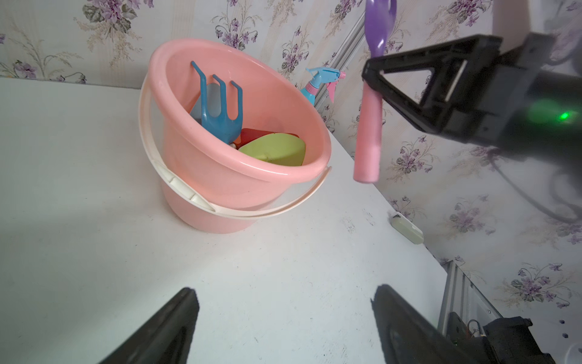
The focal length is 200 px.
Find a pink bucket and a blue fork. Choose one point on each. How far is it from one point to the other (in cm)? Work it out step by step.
Pink bucket: pixel (239, 182), depth ≈ 19.5 cm
Blue fork: pixel (225, 128), depth ≈ 28.0 cm
Gap across the image ≈ 7.9 cm
Depth gap = 28.0 - 19.5 = 8.5 cm
Total distance = sqrt(gap across the image^2 + depth gap^2) = sqrt(7.9^2 + 8.5^2) = 11.6 cm
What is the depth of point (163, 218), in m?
0.286
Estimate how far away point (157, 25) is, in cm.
37.9
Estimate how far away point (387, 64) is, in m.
0.176
